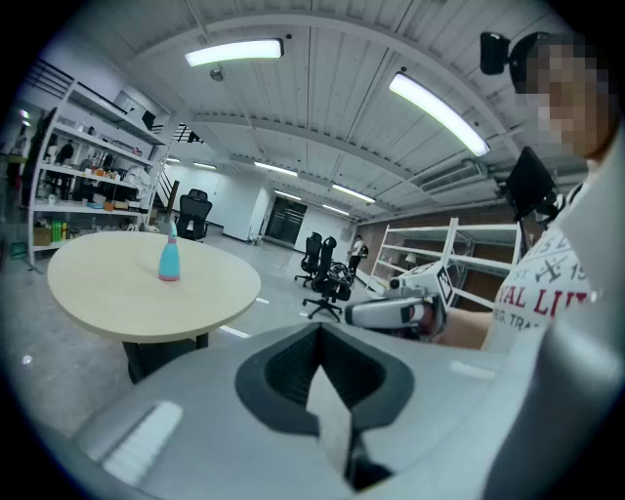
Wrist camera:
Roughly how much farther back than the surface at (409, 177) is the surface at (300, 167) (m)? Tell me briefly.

Close to 1.52 m.

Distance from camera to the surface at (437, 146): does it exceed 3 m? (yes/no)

no

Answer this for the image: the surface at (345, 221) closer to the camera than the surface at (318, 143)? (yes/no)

no

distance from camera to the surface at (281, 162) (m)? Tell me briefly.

Depth: 3.97 m.

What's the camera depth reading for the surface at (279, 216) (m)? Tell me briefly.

Maybe 5.31 m.

